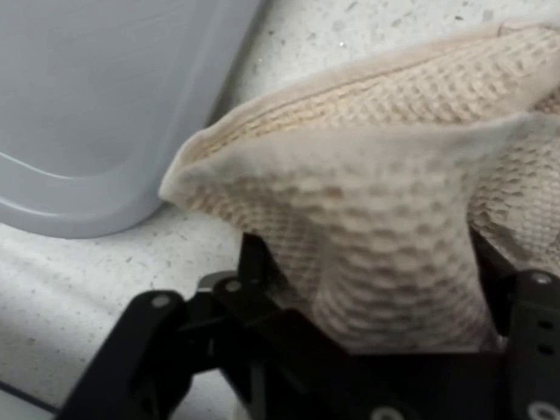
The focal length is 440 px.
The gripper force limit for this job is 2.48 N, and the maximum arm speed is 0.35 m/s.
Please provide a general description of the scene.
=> A black robotic gripper is positioned at a bunched, cream-coloured cloth with a waffle texture. The cloth is above a pale, speckled surface, and a smooth grey object with a rounded corner lies in the upper left.
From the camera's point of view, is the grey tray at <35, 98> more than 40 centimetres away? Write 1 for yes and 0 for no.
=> 0
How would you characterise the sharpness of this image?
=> Somewhat soft and slightly blurred
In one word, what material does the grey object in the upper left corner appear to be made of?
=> Plastic
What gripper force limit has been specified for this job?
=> 2.48 N
